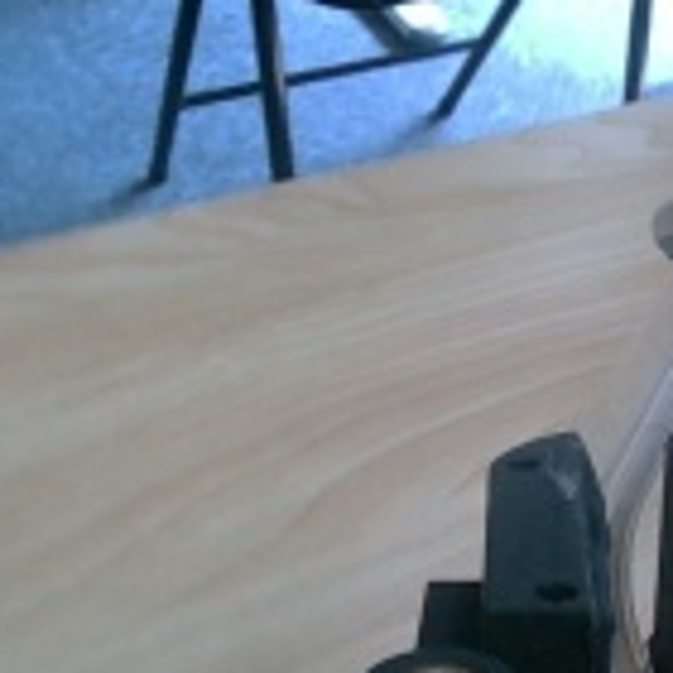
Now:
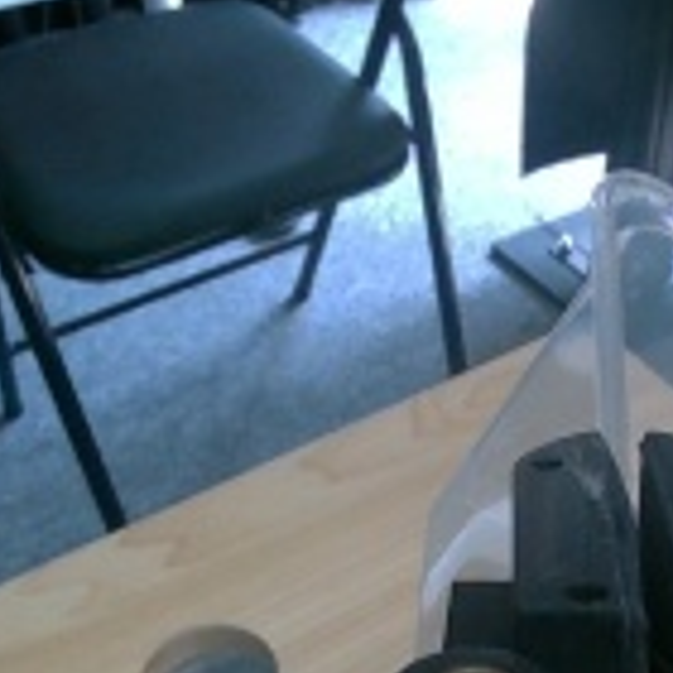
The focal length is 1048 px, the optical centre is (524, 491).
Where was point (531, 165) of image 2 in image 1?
out of view
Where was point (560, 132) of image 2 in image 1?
out of view
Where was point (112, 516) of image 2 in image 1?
hidden
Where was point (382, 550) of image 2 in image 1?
out of view
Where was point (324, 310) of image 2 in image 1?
[468, 127]
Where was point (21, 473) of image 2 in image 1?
[168, 235]
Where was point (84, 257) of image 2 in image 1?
out of view
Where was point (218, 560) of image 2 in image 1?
out of view
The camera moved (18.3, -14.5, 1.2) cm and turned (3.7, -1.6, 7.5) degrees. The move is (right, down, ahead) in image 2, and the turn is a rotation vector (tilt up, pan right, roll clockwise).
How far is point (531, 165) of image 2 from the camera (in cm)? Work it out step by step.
Same point in image 1: out of view, so can't triangulate
Depth by eye ≈ 139.1 cm
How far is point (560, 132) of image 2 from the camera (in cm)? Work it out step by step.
Same point in image 1: out of view, so can't triangulate
Depth by eye ≈ 136.3 cm
